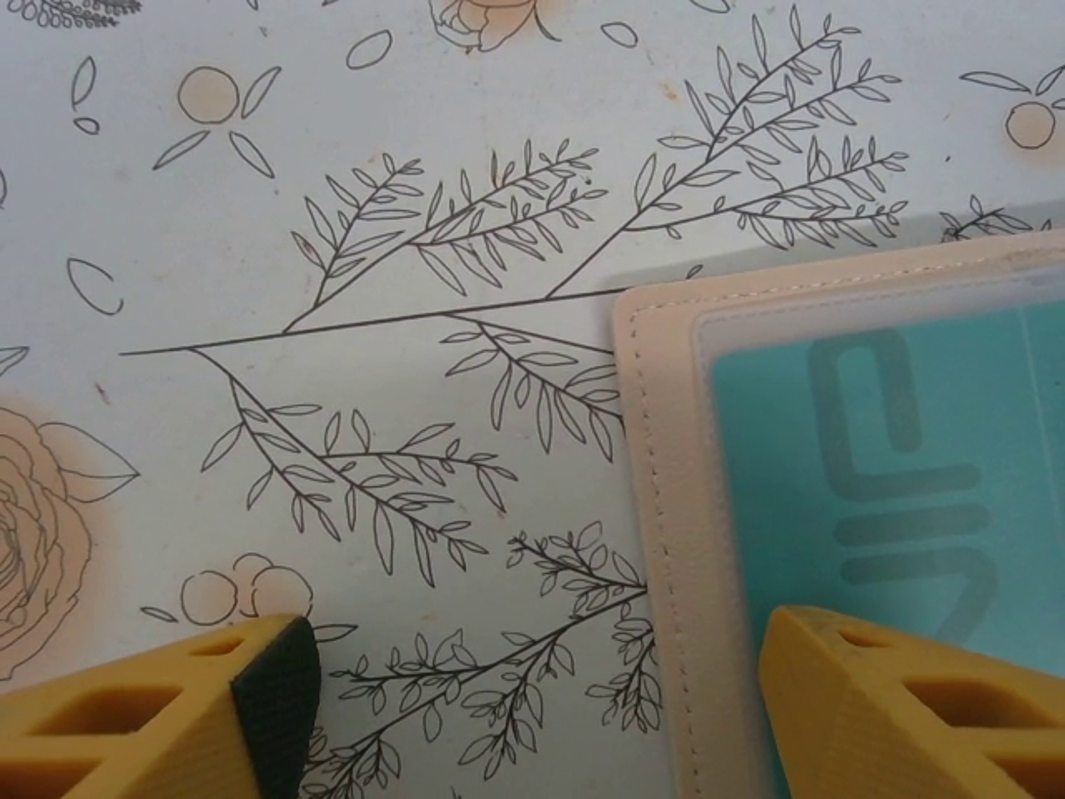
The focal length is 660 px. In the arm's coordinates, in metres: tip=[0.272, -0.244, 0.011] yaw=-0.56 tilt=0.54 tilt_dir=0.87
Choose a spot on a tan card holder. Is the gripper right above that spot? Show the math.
Tan card holder: pixel (663, 500)
Going straight down, the gripper lands at: (536, 634)
Gap right in the image ≈ 0.020 m
Gap up in the image ≈ 0.019 m
Image right, in the arm's axes = (cos(yaw), sin(yaw)) = (cos(-0.56), sin(-0.56)) = (0.847, -0.531)
Image up, in the arm's axes = (-sin(yaw), cos(yaw)) = (0.531, 0.847)
Move = gap right × image right + gap up × image up = 0.020 × (0.847, -0.531) + 0.019 × (0.531, 0.847) = (0.027, 0.005) m
Goal = tip + move = (0.272, -0.244) + (0.027, 0.005) = (0.299, -0.239) m
Distance to move = √(0.027² + 0.005²) = 0.027 m
Lined up (within 0.02 m)? 0.027 ≥ 0.02, so no
